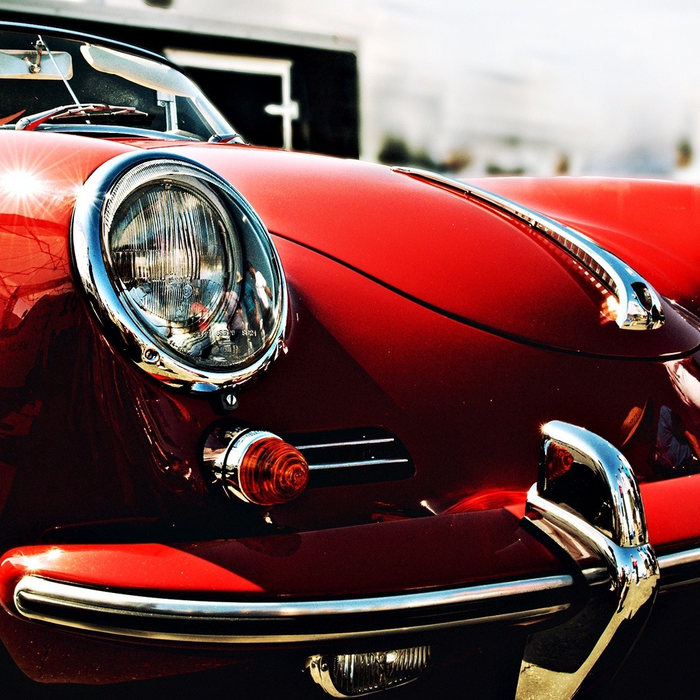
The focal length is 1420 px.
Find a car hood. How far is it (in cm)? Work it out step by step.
Pixel: (440, 251)
Edge pixels: (179, 150), (687, 351)
Size in pixels = √((687 - 179)² + (351 - 150)²) = 546 px
True size ≈ 77.9 cm
Distance = focal length · true size / size in pixels = 1420 · 77.9 / 546 = 202.6 cm
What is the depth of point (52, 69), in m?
2.78
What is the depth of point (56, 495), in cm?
158.3
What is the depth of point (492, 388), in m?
1.86
